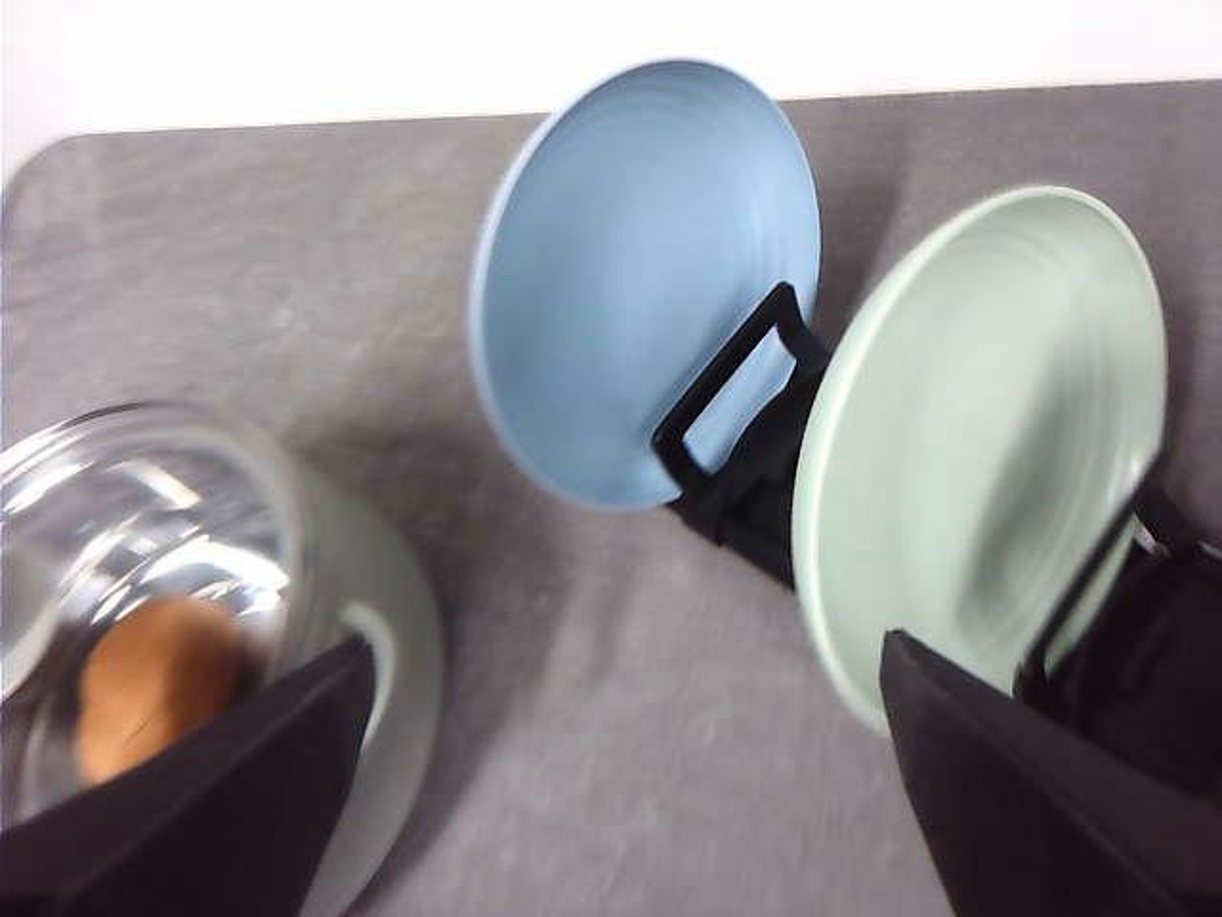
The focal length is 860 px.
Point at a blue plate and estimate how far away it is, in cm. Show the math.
Position in the image: (655, 209)
Opposite edges: (509, 446), (765, 96)
Size in the image = √((765 - 509)² + (446 - 96)²) = 434 px
True size ≈ 19.5 cm
Depth = focal length × true size / size in the image = 860 × 19.5 / 434 = 38.6 cm
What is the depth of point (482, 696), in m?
0.443
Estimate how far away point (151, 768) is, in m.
0.087
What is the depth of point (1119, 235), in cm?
31.8
